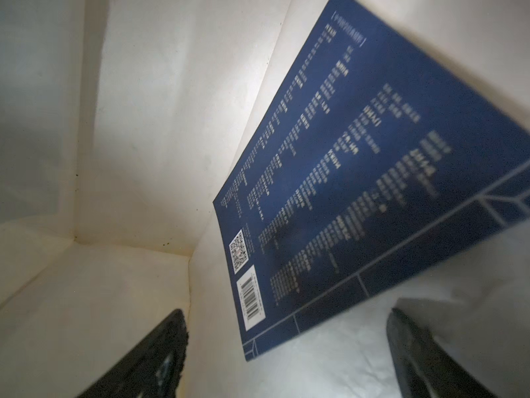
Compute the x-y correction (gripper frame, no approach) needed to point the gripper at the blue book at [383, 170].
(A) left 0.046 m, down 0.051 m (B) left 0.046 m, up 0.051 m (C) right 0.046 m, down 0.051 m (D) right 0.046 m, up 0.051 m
D
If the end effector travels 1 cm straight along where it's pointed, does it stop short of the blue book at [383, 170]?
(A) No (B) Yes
B
